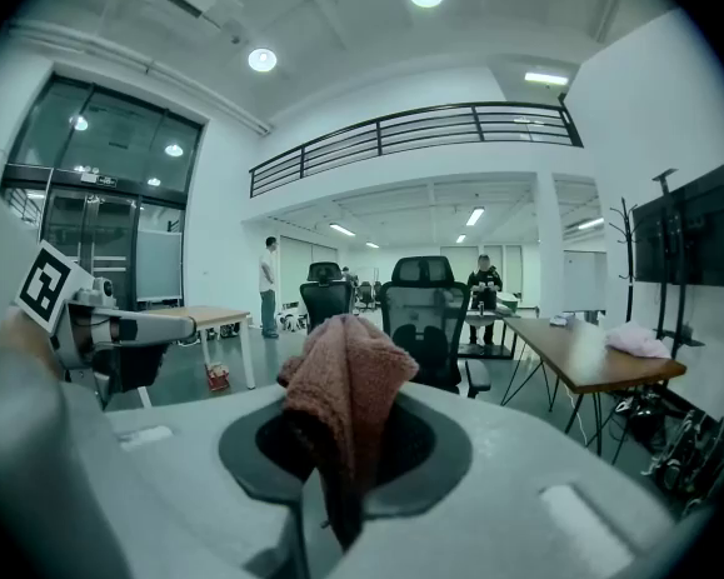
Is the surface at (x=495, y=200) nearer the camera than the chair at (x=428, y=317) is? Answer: no
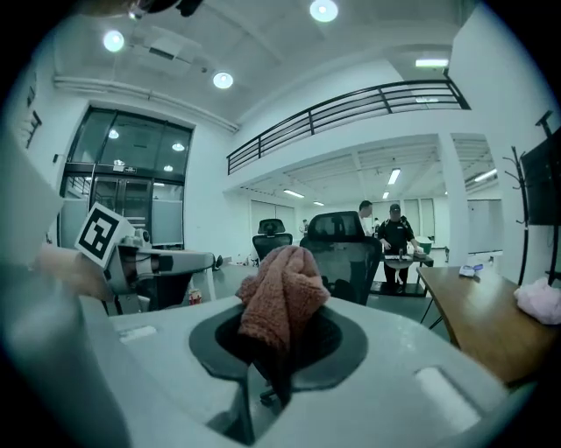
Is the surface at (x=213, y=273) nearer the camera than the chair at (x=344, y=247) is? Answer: no
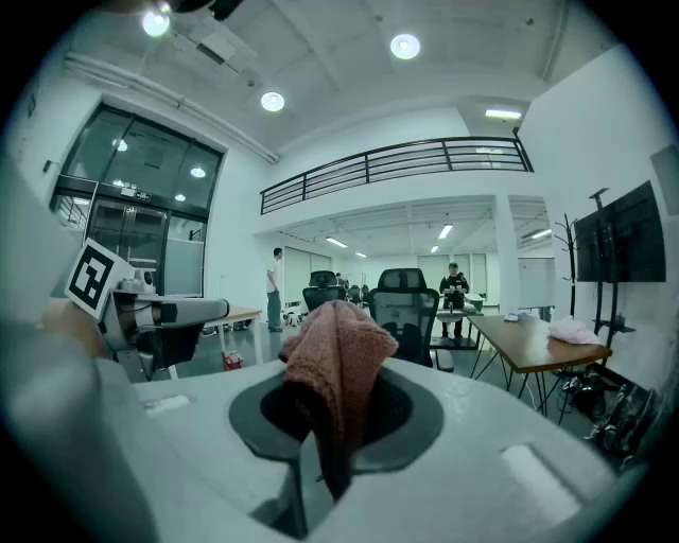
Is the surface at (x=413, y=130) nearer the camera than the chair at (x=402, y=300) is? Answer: no
